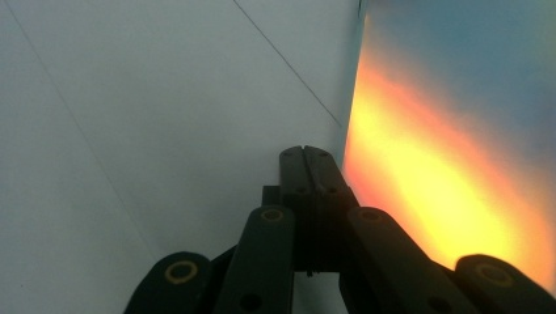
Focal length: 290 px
1. Give me the depth of the point at 206,241. Answer in centimetres.
11.3
2. Give me the depth of the point at 395,66. Answer in centimetres.
11.5
3. Give me the depth of the point at 450,247. Answer in centimetres.
10.1
4. Give me the depth of the point at 464,145. Answer in centimetres.
10.6
5. Give me the depth of the point at 32,284. Answer in centimetres.
12.0
6. Give me the depth of the point at 126,217. Answer in centimetres.
11.9
7. Find the distance between the point at 140,136 and the camera. Answer in centimetres.
12.4
